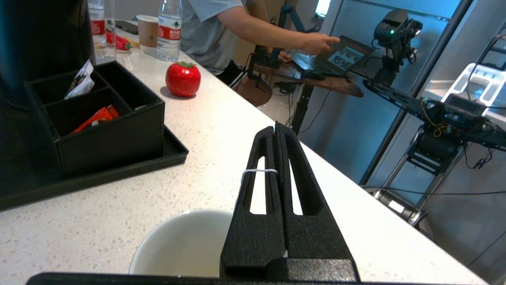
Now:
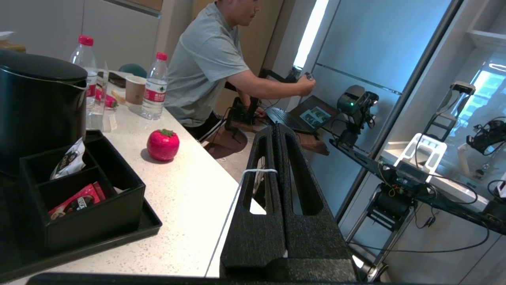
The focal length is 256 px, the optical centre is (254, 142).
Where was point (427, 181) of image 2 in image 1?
[483, 115]
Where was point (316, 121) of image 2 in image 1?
[347, 62]
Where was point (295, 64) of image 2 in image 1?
[317, 11]
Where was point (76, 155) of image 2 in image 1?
[84, 76]
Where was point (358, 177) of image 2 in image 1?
[396, 120]
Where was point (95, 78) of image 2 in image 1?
[102, 14]
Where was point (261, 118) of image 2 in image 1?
[286, 63]
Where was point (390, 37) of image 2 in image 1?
out of view
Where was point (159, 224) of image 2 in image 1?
[186, 151]
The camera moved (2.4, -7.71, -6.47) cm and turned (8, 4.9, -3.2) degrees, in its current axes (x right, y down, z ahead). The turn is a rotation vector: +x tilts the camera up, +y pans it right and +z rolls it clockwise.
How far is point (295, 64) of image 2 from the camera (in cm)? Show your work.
Same point in image 1: (317, 11)
Lens distortion: small
Without the rotation = (317, 11) rotated by (-8, -4.9, 3.2) degrees = (297, 58)
Disparity in y = 58 - 64 = -6 px, too small to triangulate
Estimated depth ~ 358.3 cm
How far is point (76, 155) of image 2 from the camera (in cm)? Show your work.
Same point in image 1: (84, 76)
Lens distortion: small
Without the rotation = (84, 76) rotated by (-8, -4.9, 3.2) degrees = (59, 100)
Disparity in y = 100 - 155 = -55 px
Pixels from centre = 100 - 142 = -42 px
Depth = (focal length * move down - pixels from centre * move ahead) / disparity = (256 * (-7.71) - (-42) * (-6.47)) / (-55) = (-1973.76 - 271.74) / (-55) = -2245.5 / (-55) = 40.8 cm
